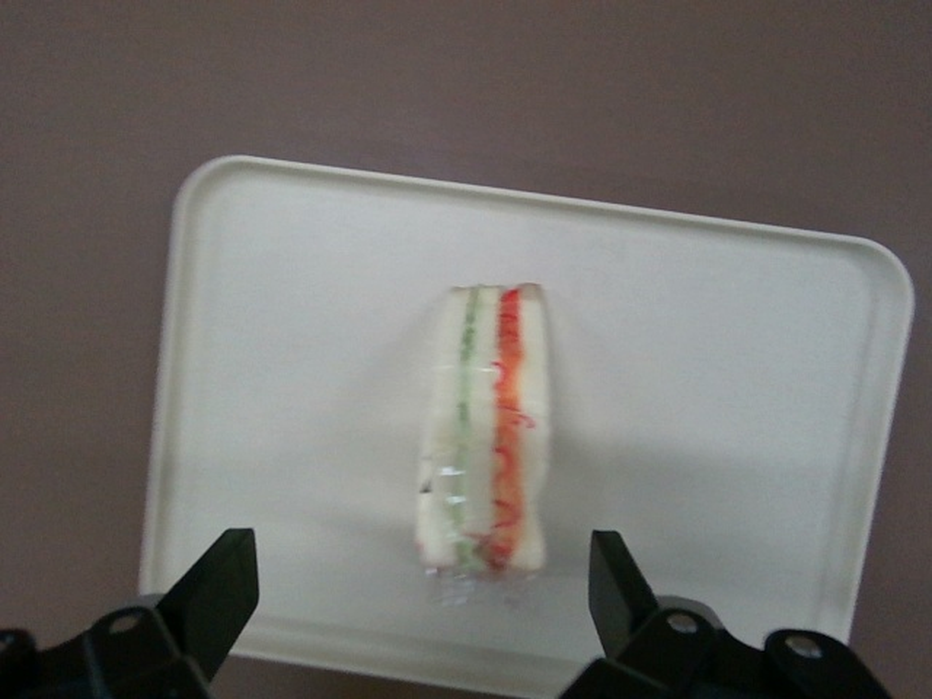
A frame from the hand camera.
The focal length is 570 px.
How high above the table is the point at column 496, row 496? It's 6 cm up.
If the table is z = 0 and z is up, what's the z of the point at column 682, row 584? Its height is 0 cm.
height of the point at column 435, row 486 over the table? Its height is 6 cm.
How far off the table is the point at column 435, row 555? Its height is 6 cm.
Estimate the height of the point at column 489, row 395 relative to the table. Its height is 6 cm.
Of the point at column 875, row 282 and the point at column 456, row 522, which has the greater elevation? The point at column 456, row 522 is higher.
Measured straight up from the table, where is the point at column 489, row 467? Its height is 6 cm.
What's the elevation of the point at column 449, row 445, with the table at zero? Its height is 6 cm.
